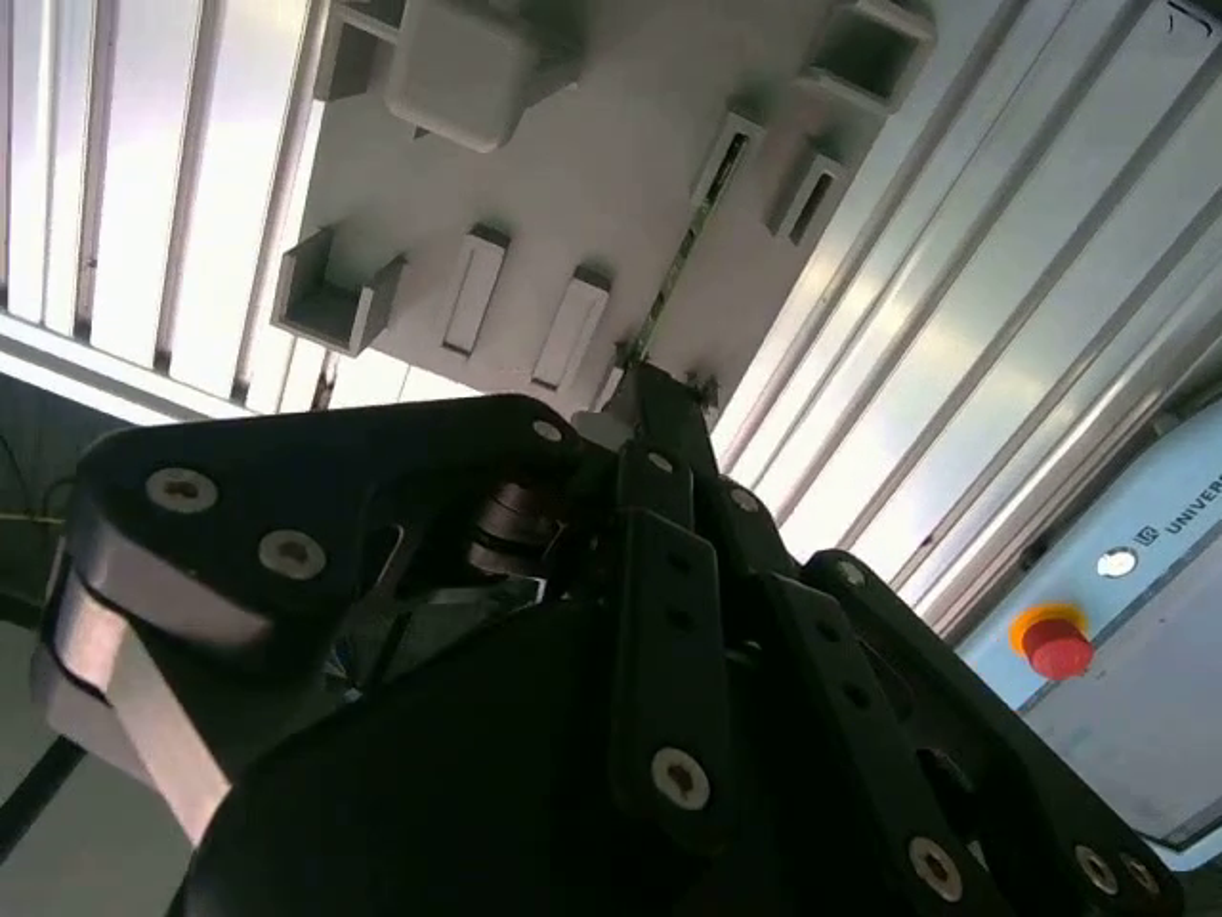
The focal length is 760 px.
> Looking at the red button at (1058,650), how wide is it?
Approximately 34 mm
